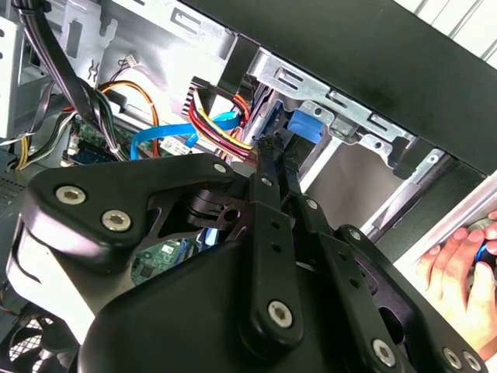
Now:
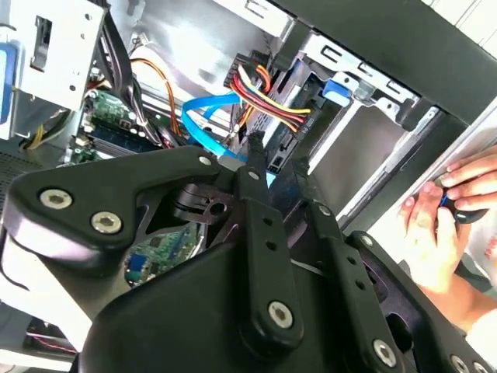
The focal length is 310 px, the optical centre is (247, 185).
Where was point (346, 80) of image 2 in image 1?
[317, 111]
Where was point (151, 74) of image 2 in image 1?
[138, 97]
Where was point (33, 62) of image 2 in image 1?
out of view
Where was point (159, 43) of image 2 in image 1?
[148, 65]
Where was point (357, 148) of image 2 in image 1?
[356, 190]
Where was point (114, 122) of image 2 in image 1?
[101, 145]
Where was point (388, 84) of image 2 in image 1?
[370, 118]
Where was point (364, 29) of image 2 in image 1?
[328, 46]
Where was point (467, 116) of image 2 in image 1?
[484, 163]
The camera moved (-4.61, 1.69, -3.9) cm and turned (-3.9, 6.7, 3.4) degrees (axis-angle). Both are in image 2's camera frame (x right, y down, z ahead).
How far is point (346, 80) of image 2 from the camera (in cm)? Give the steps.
Match in image 1: (317, 111)
Lens distortion: small
Corrected for the turn = (317, 111) rotated by (3.9, -6.7, -3.4) degrees = (276, 87)
Parallax in x = 276 - 346 = -70 px
Pixels from centre = 276 - 247 = 29 px
Depth = (focal length × move right - pixels from centre × move ahead) / parallax = (310 × (-4.61) - 29 × (-3.9)) / (-70) = (-1429.1 - (-113.1)) / (-70) = -1316 / (-70) = 18.8 cm
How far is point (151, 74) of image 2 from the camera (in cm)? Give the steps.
Match in image 1: (138, 97)
Lens distortion: small
Corrected for the turn = (138, 97) rotated by (3.9, -6.7, -3.4) degrees = (86, 77)
Parallax in x = 86 - 151 = -65 px
Pixels from centre = 86 - 247 = -161 px
Depth = (focal length × move right - pixels from centre × move ahead) / parallax = (310 × (-4.61) - (-161) × (-3.9)) / (-65) = (-1429.1 - 627.9) / (-65) = -2057 / (-65) = 31.6 cm
